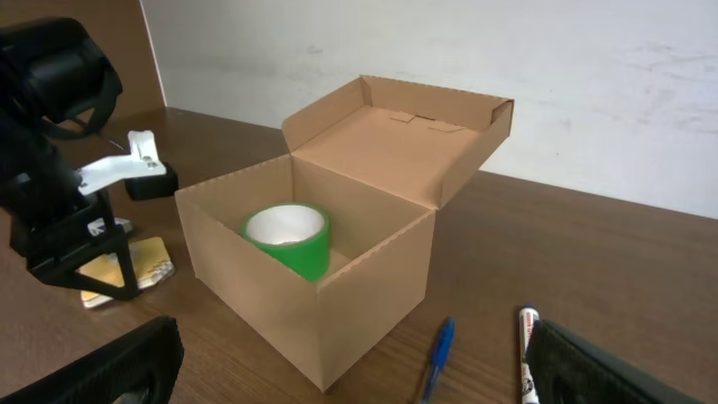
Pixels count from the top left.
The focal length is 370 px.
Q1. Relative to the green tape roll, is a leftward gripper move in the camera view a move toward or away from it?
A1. toward

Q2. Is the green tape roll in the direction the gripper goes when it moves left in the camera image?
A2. yes

